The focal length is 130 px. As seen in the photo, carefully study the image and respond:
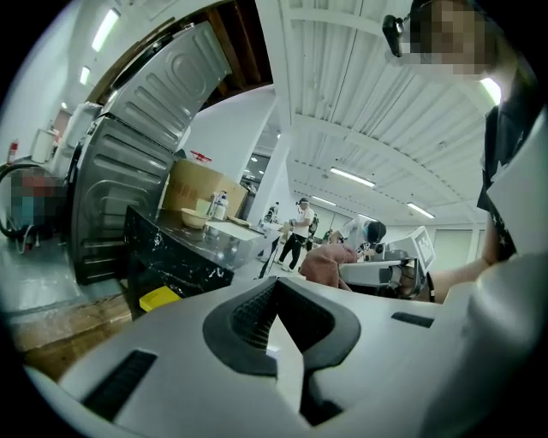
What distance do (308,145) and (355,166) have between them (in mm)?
1348

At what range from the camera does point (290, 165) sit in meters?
4.233

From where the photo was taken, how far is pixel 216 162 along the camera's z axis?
59.63 inches

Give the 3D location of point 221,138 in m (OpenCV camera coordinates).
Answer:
(-0.728, -1.070, 1.538)

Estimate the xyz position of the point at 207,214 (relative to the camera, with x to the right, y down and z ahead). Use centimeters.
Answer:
(-44.5, -1.4, 80.4)

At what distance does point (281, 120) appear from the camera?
202.8 cm

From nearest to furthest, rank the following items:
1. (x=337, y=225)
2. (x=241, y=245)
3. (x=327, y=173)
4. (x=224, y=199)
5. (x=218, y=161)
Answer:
(x=241, y=245), (x=224, y=199), (x=218, y=161), (x=327, y=173), (x=337, y=225)

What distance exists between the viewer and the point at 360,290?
5.94 inches

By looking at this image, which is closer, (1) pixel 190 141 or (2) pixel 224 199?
(2) pixel 224 199

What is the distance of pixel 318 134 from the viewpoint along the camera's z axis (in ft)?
7.937

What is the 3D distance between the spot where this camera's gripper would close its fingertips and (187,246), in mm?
275

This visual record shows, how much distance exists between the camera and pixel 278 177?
2415mm

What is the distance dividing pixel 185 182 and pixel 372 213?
5.527 meters

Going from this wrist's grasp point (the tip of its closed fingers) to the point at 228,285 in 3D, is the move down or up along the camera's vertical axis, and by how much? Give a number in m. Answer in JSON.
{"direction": "down", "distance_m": 0.096}

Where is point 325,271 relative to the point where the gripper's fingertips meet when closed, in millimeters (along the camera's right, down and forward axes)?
(58, 19, 45)

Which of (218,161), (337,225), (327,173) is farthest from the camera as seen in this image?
(337,225)

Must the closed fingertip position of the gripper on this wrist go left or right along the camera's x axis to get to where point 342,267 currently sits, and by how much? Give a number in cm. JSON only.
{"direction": "right", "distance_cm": 8.4}

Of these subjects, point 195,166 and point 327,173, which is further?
point 327,173

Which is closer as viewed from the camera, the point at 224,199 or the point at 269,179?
the point at 224,199

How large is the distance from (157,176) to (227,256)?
0.740 meters

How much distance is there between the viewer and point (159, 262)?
11.19 inches

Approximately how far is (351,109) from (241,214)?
2.547 metres

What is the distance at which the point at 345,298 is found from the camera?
60 mm

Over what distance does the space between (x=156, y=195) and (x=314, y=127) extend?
2494 millimetres

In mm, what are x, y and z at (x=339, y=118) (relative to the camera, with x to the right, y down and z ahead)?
(1111, -1686, 1773)

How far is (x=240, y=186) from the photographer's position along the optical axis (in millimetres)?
1202

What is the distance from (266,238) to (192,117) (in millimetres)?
963
